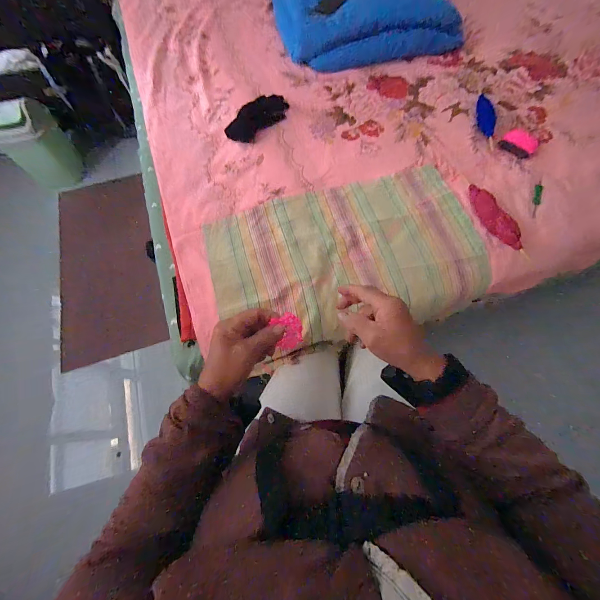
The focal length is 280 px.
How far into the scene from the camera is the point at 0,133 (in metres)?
1.259

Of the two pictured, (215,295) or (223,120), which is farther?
(223,120)

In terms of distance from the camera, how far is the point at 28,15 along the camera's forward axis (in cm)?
118.3

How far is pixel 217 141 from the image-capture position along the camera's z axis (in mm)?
805

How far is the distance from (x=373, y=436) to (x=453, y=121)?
3.053 ft

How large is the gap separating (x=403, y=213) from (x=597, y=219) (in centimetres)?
57.1

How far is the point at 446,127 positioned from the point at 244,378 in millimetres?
910

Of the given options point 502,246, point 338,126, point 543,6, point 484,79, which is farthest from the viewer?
point 543,6

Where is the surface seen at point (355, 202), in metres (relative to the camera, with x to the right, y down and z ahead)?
(0.136, -0.236, 0.687)

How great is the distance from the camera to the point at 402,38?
976 millimetres

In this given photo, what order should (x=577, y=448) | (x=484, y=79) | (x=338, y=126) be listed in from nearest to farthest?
1. (x=577, y=448)
2. (x=338, y=126)
3. (x=484, y=79)

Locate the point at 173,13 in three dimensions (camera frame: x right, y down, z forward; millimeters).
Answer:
(-493, -1120, 1109)

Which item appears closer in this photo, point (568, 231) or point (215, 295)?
point (215, 295)

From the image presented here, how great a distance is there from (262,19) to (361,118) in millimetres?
667

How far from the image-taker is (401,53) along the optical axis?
3.262 ft

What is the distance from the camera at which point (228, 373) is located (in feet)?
1.092

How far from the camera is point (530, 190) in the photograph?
0.727 m

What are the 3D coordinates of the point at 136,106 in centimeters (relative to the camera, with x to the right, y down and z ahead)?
(-53.6, -63.4, 93.2)

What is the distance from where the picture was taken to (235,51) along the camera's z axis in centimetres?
99.0

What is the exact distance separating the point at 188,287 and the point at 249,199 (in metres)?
0.265

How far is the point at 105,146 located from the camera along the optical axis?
5.114 feet

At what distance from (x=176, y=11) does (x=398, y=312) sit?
1.505 metres

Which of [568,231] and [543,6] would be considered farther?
[543,6]
